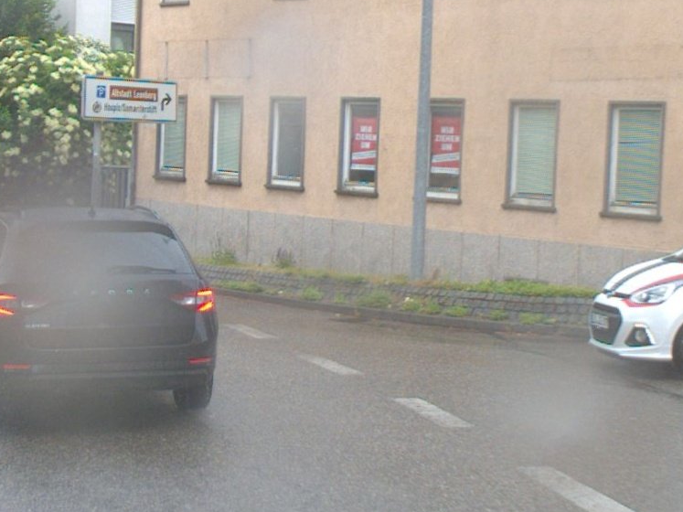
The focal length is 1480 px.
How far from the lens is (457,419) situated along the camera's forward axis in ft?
35.1

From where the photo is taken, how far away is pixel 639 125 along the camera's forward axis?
20.6 m

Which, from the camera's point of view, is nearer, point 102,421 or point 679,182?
point 102,421

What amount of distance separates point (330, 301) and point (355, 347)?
415cm

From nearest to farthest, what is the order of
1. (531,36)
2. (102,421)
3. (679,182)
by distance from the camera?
(102,421) → (679,182) → (531,36)

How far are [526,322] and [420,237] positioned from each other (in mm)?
2850

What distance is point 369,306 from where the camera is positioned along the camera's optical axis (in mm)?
18858

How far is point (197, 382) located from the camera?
973 cm

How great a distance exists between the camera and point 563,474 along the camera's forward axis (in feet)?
28.4

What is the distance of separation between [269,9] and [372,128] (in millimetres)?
3178

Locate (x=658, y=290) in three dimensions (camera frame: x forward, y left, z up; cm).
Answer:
(1343, -286, -29)

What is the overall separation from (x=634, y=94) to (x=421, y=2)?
4.34 m

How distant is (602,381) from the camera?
42.4 ft

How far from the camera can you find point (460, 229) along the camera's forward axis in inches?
899

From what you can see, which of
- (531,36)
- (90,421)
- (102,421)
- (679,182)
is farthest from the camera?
(531,36)

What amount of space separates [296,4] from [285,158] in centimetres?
267

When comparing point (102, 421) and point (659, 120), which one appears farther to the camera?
point (659, 120)

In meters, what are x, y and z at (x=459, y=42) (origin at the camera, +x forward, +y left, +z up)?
(22.80, -1.82, 3.14)

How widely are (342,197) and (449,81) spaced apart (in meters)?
2.98

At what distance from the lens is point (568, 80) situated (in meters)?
21.3

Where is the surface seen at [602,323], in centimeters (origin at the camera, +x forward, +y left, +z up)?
(1391, -243, -60)

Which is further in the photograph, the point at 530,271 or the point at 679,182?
the point at 530,271

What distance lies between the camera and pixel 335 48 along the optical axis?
24.8 metres
